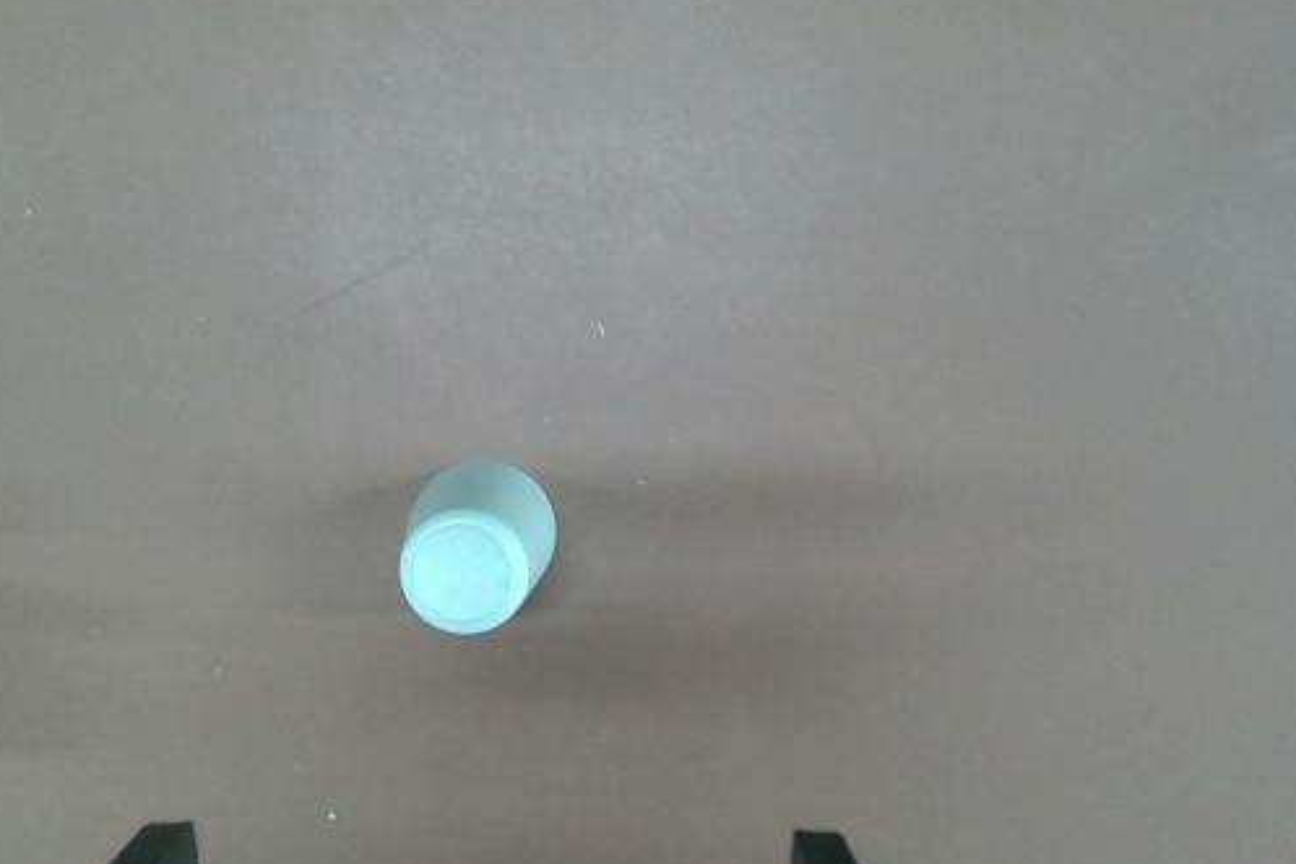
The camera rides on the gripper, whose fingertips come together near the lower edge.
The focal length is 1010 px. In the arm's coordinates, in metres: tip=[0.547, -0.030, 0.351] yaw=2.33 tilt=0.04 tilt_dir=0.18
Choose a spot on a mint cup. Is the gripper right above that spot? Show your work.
Mint cup: pixel (480, 550)
Spot straight below the gripper: (557, 503)
Error right in the image ≈ -0.032 m
Error up in the image ≈ -0.007 m
Image right, in the arm's axes = (cos(yaw), sin(yaw)) = (cos(2.33), sin(2.33)) = (-0.688, 0.725)
Image up, in the arm's axes = (-sin(yaw), cos(yaw)) = (-0.725, -0.688)
Move = error right × image right + error up × image up = -0.032 × (-0.688, 0.725) + (-0.007) × (-0.725, -0.688) = (0.027, -0.018) m
Goal = tip + move = (0.547, -0.030) + (0.027, -0.018) = (0.574, -0.048) m
Distance to move = √(0.027² + (-0.018)²) = 0.032 m
Lined up (within 0.02 m)? 0.032 ≥ 0.02, so no
